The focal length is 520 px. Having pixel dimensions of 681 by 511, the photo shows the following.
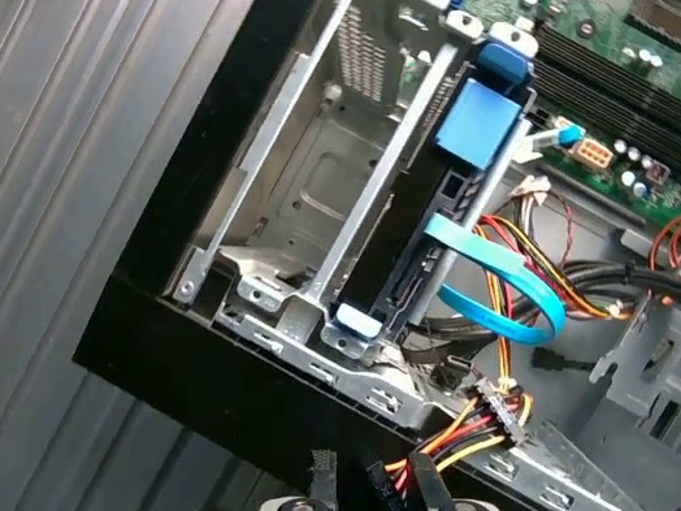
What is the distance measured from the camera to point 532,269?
262 mm

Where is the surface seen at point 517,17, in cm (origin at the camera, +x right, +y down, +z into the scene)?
(10.9, -14.6, 32.1)

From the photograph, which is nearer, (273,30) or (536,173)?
(273,30)

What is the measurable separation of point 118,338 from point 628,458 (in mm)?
265

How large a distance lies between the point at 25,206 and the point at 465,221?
318mm

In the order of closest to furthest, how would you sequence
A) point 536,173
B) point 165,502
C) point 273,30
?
1. point 273,30
2. point 536,173
3. point 165,502

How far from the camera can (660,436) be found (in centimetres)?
32.3

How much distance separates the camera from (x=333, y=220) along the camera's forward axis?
13.47 inches

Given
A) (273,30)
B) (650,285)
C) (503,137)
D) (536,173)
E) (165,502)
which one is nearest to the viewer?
(273,30)

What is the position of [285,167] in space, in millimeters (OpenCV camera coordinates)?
(-36, -57, 334)

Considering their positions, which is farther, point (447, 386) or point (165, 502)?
point (165, 502)

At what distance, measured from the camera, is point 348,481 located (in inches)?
6.77

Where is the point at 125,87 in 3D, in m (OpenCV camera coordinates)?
(-0.148, -0.115, 0.356)

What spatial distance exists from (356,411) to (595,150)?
23.6 centimetres

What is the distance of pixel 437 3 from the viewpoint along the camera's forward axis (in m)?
0.183

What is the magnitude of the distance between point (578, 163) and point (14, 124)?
38.0 cm

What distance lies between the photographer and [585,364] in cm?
32.8

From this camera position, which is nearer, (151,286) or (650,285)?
(151,286)

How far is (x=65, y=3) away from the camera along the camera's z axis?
355 mm

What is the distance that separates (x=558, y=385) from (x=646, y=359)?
0.228ft

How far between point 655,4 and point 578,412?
0.259 m

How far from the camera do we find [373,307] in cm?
19.2

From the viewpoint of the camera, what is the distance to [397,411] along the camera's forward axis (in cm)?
17.6
